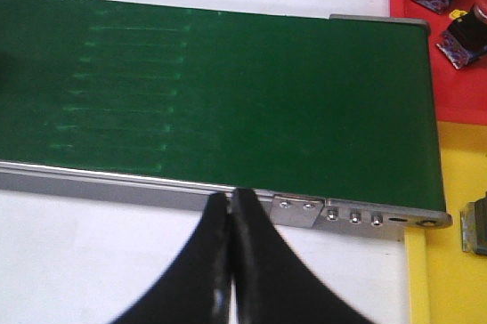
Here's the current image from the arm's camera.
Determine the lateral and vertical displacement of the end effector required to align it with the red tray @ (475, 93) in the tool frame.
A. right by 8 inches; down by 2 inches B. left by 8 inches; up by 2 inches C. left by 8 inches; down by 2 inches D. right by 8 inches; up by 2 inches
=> A
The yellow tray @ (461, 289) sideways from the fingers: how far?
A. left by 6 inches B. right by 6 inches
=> B
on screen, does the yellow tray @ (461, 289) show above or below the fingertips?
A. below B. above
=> A
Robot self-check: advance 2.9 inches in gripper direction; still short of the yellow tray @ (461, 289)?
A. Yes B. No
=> A
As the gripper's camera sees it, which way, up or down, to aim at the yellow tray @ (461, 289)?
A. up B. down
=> B
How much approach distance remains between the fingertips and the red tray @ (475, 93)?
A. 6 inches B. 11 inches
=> B
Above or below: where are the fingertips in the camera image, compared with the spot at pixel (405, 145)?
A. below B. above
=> A
